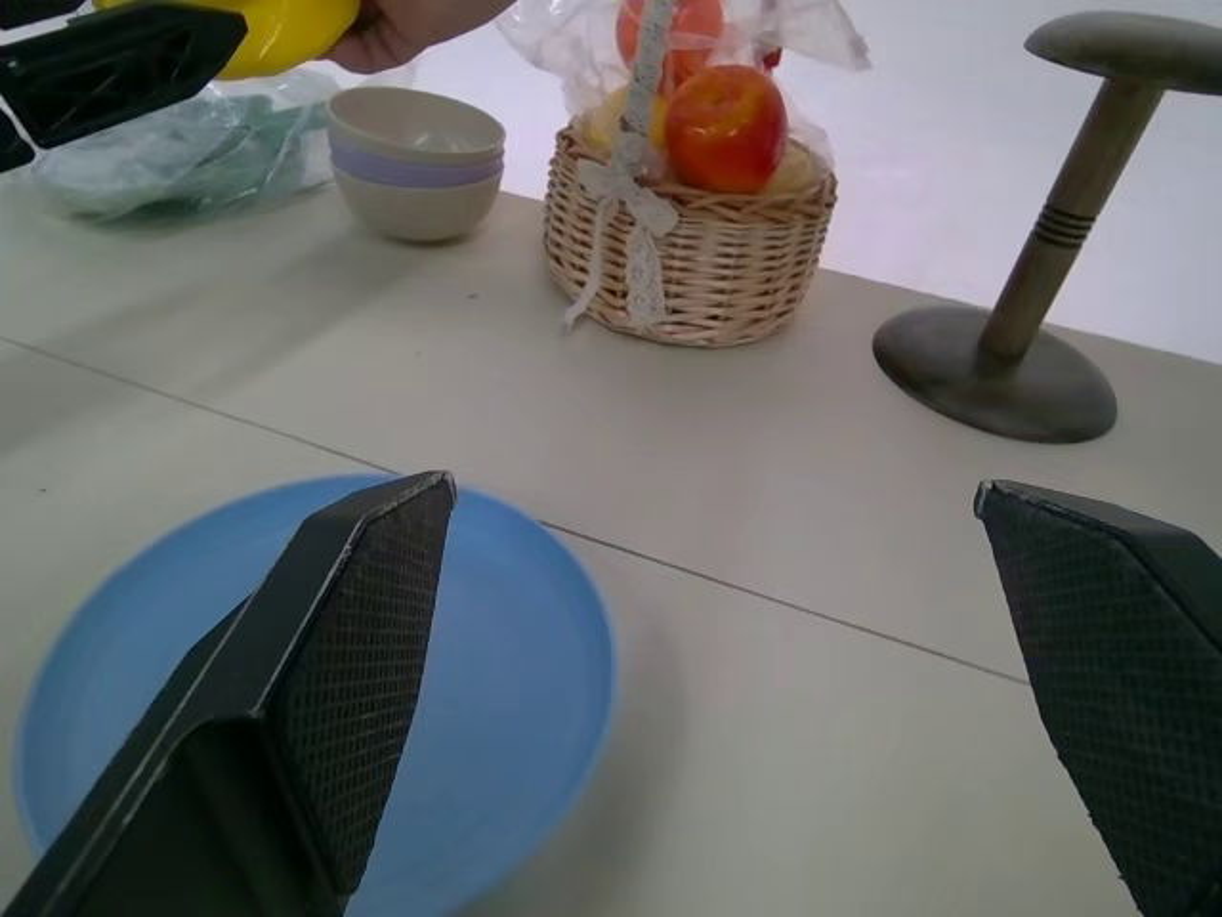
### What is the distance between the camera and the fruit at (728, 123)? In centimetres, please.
about 42.9 cm

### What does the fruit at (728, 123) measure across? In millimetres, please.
about 69 mm

